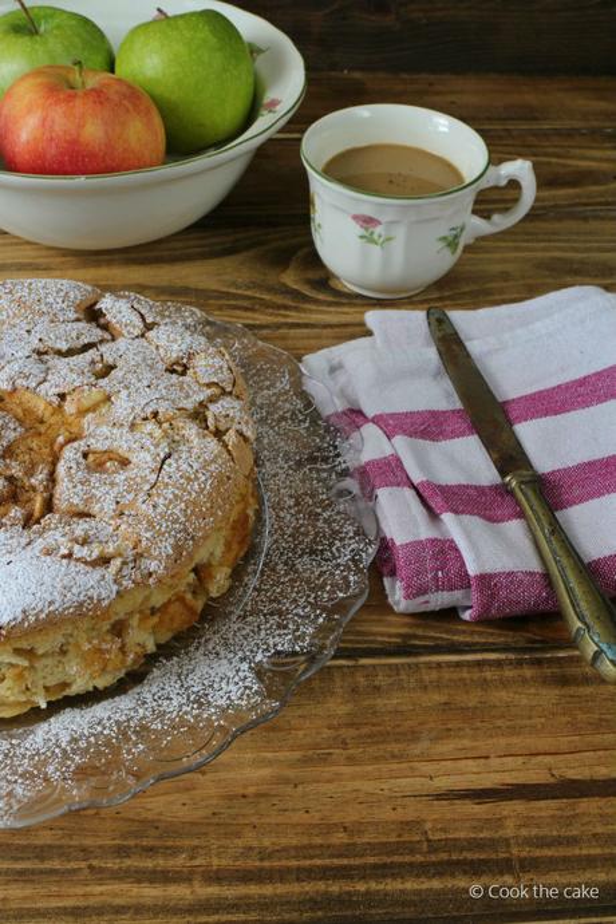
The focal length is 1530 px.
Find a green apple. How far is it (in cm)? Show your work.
Pixel: (192, 75)
Edge pixels: (151, 20), (233, 134)
Size in the image = √((233 - 151)² + (134 - 20)²) = 140 px
True size ≈ 6.9 cm
Distance from the camera = focal length · true size / size in the image = 1530 · 6.9 / 140 = 75.4 cm
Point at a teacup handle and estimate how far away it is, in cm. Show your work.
Pixel: (514, 210)
Edge pixels: (472, 243), (529, 161)
Size in the image = √((529 - 472)² + (243 - 161)²) = 100 px
True size ≈ 4.9 cm
Distance from the camera = focal length · true size / size in the image = 1530 · 4.9 / 100 = 75.0 cm
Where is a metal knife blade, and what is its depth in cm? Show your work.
Pixel: (477, 398)
Edge pixels: (429, 308), (517, 470)
Size in the image = √((517 - 429)² + (470 - 308)²) = 184 px
True size ≈ 8.1 cm
Distance from the camera = focal length · true size / size in the image = 1530 · 8.1 / 184 = 67.4 cm
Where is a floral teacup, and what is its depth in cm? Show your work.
Pixel: (403, 221)
Edge pixels: (312, 218), (532, 176)
Size in the image = √((532 - 312)² + (218 - 176)²) = 224 px
True size ≈ 10.7 cm
Distance from the camera = focal length · true size / size in the image = 1530 · 10.7 / 224 = 73.1 cm
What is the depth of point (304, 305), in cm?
75.2
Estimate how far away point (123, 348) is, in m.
0.637
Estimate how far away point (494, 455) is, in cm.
64.7
